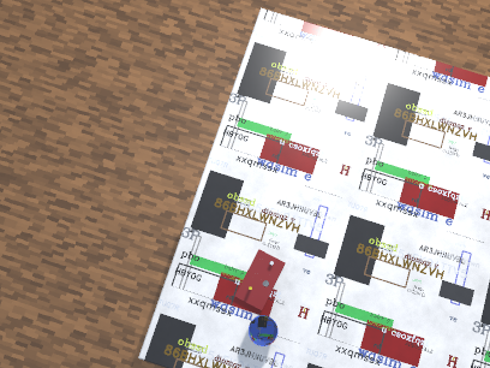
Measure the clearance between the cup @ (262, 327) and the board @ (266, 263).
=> 0.7 centimetres
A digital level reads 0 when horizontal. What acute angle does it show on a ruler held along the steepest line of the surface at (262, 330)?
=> 0°
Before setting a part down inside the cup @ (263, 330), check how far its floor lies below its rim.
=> 4.3 centimetres
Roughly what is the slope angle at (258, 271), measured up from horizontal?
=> 0°
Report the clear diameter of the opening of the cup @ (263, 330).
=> 4.5 centimetres
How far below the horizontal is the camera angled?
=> 78°
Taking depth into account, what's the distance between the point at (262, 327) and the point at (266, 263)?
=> 10.4 centimetres
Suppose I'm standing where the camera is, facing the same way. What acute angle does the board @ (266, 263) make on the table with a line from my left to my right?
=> 62°
